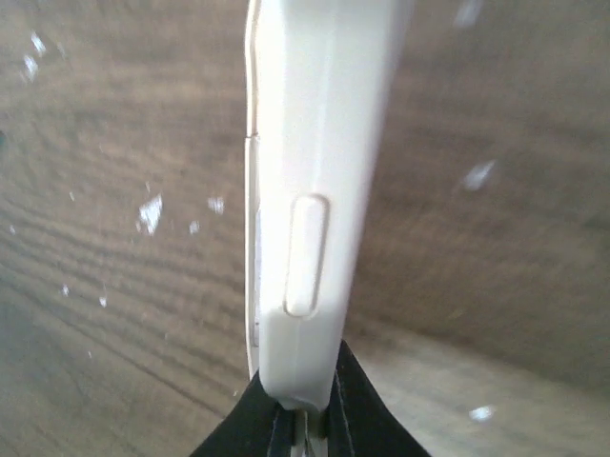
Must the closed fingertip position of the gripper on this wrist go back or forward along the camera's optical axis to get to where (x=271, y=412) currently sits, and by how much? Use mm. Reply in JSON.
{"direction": "back", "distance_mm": 33}

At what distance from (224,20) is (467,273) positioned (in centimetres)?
17.4

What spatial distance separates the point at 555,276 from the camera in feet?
0.415

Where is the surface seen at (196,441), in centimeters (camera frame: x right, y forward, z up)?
(-5.0, 17.4, -10.1)

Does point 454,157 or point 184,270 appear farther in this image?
point 184,270

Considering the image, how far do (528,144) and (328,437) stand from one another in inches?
4.81

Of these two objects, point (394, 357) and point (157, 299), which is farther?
point (157, 299)

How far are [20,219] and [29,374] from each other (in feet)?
0.328

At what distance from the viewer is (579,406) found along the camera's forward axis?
0.120 metres

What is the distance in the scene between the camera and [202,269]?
183 millimetres

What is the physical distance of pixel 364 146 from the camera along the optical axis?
0.041 meters

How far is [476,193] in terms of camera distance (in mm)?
139

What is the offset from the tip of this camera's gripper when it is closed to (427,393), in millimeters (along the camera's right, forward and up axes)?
(45, 43, -27)

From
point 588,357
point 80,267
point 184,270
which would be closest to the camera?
point 588,357

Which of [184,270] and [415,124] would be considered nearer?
[415,124]

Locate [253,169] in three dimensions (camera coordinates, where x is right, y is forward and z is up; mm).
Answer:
(-24, 178, 28)

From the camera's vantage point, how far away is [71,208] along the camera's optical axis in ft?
0.744

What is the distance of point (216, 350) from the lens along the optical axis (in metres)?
0.175

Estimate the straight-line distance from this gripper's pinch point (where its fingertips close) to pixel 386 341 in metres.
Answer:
0.060

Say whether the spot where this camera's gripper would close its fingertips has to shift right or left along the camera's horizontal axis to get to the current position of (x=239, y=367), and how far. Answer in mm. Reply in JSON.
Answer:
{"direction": "left", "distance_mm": 31}

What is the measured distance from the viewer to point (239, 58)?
0.189m

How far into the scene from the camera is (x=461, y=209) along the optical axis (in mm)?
141

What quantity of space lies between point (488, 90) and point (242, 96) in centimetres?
11.2

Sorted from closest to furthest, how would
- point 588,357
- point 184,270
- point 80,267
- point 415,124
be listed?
point 588,357 → point 415,124 → point 184,270 → point 80,267

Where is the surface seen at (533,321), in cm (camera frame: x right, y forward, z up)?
(8.0, 12.8, -3.2)

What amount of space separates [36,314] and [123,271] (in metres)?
0.077

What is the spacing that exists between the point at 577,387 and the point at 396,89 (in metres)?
0.126
